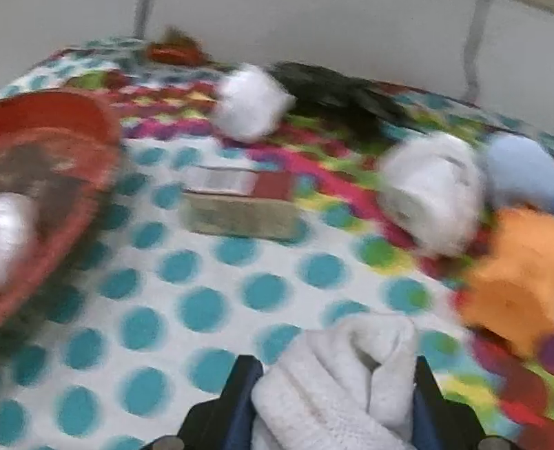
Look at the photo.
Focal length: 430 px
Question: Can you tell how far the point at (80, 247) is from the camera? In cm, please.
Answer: 24.3cm.

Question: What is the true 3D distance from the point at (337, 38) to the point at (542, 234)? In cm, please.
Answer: 28.6cm.

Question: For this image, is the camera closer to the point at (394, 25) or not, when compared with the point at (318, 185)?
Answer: No.

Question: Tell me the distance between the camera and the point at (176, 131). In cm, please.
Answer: 33.2cm.

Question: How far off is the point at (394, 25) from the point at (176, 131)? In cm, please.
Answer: 21.5cm.

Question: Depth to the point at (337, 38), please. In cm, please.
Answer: 38.2cm.

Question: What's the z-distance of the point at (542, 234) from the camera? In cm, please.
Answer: 17.6cm.

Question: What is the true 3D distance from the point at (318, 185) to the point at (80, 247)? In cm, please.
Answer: 15.7cm.

